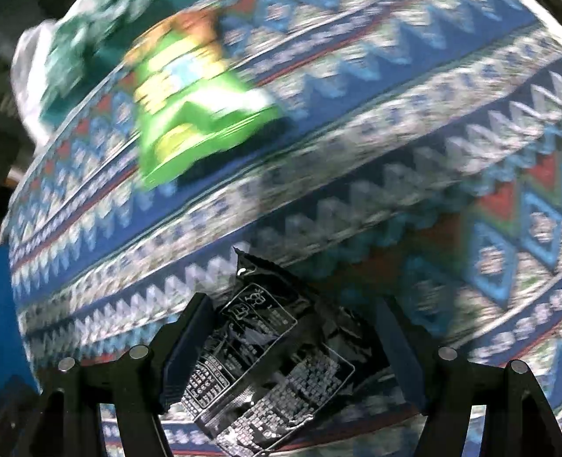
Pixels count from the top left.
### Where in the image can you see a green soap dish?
not in view

### Where in the image can you see the patterned tablecloth?
(502, 156)

### distance from camera to point (277, 320)? Round it. Spell it out.
ten centimetres

### Locate a black snack packet with one point.
(271, 362)

